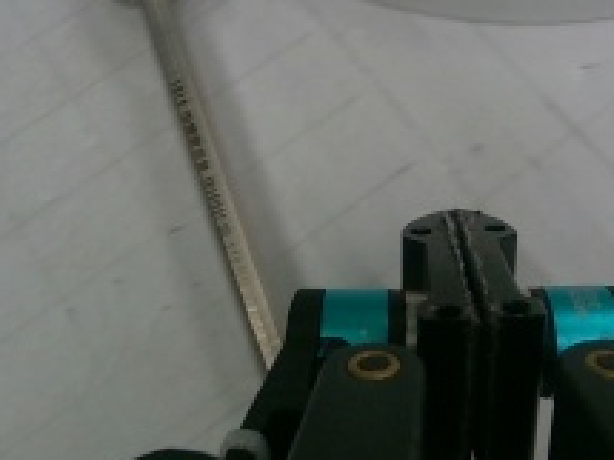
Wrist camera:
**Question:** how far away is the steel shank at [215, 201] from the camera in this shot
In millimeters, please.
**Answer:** 130 millimeters

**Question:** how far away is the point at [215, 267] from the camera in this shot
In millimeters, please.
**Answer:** 126 millimeters

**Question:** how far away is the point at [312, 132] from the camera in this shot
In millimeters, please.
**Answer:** 132 millimeters

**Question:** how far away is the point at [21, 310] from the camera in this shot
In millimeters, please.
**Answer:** 131 millimeters

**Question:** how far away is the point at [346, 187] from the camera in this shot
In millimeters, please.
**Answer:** 127 millimeters

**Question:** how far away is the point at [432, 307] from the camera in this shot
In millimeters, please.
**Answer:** 78 millimeters

